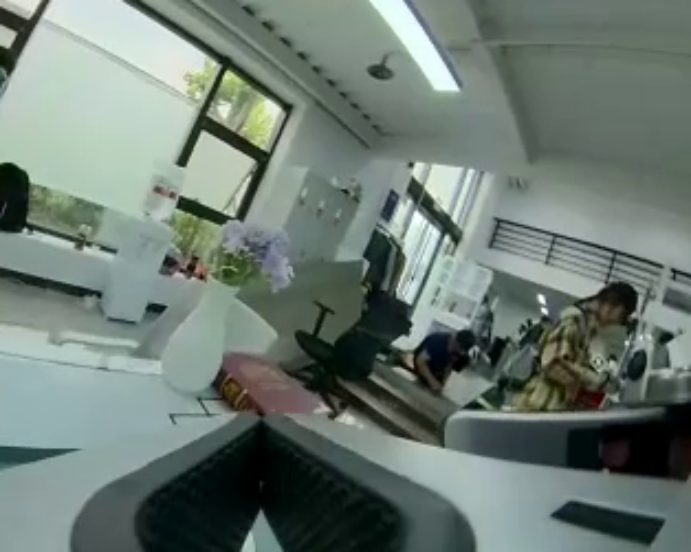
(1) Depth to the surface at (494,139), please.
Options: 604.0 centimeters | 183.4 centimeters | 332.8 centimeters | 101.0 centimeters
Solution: 332.8 centimeters
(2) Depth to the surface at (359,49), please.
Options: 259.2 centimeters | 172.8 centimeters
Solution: 259.2 centimeters
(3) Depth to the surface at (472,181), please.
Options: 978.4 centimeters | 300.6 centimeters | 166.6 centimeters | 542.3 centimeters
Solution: 542.3 centimeters
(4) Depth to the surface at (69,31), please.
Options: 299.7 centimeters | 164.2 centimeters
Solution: 164.2 centimeters
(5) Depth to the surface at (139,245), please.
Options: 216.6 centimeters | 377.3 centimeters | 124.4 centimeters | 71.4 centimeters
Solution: 216.6 centimeters
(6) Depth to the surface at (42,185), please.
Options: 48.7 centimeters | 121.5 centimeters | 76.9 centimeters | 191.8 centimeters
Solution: 191.8 centimeters
